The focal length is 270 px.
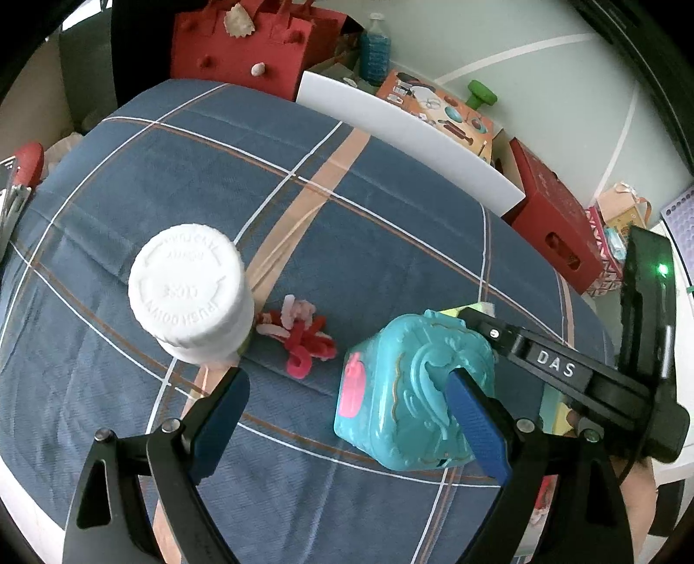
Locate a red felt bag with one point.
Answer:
(243, 44)

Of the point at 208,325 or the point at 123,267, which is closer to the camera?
the point at 208,325

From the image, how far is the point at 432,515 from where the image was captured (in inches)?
6.58

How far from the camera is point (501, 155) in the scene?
0.470 meters

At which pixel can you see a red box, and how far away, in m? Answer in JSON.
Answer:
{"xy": [554, 216], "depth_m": 0.395}

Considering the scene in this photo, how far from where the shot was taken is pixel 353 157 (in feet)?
0.922

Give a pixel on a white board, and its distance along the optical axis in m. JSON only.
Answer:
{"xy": [407, 129], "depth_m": 0.328}

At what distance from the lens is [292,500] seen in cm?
14.6

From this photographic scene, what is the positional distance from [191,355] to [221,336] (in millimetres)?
24

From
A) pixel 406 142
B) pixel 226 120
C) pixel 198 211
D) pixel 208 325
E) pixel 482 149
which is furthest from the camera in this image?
pixel 482 149

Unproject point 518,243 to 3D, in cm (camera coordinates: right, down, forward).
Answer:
(26.9, -8.6, 34.6)

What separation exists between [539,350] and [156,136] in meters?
0.385

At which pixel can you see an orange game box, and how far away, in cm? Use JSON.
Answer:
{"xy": [438, 103], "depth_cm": 37.6}

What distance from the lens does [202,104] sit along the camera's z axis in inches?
9.58

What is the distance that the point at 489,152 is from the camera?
38.3 centimetres

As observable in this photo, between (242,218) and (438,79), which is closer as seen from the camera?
(242,218)

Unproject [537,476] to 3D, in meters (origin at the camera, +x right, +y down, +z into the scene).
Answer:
(0.051, 0.048, 0.045)

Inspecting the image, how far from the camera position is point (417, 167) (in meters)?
0.322

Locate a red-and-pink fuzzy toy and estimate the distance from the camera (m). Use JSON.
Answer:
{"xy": [303, 342], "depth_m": 0.173}

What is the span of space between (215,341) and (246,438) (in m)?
0.095

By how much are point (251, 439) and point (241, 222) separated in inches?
6.68

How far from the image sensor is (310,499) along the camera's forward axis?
0.492 ft

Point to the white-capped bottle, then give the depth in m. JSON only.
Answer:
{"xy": [190, 295], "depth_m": 0.087}
